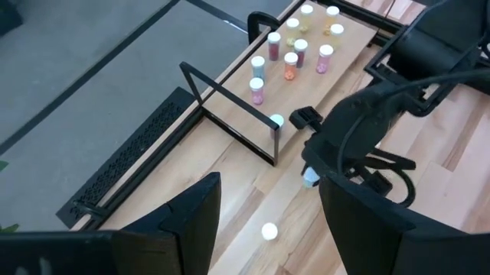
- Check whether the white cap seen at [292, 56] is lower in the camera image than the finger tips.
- no
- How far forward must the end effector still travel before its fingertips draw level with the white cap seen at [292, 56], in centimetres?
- 42.5 cm
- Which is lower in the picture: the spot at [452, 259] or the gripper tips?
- the spot at [452, 259]
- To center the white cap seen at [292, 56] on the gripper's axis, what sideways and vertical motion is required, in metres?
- right by 0.077 m, then up by 0.044 m
